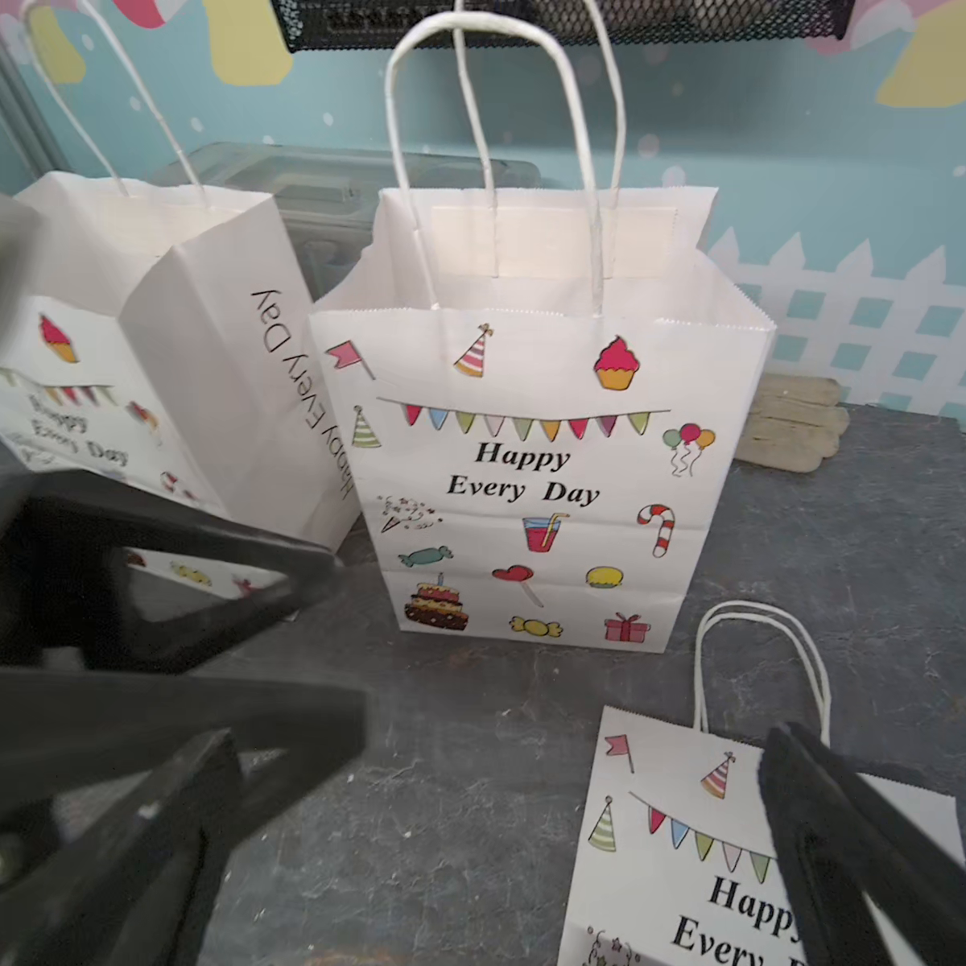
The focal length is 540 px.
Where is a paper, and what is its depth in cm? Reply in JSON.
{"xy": [677, 897], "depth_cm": 31.0}
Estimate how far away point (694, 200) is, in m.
0.32
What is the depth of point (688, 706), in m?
0.39
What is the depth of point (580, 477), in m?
0.30
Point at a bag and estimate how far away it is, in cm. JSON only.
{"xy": [559, 347], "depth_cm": 24.8}
